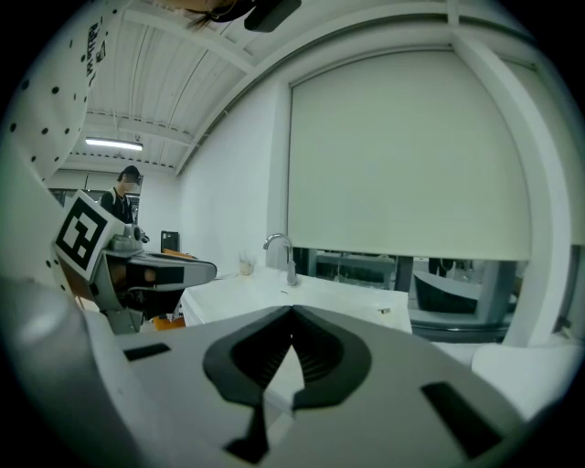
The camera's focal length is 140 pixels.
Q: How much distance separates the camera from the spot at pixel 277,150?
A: 91 centimeters
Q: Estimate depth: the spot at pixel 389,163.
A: 59 centimeters
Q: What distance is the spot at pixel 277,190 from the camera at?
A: 93 centimeters
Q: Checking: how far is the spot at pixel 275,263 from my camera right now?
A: 94 centimeters
